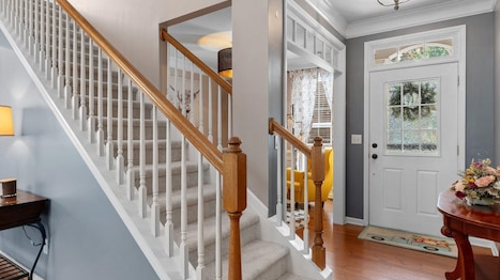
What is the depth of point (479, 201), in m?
2.041
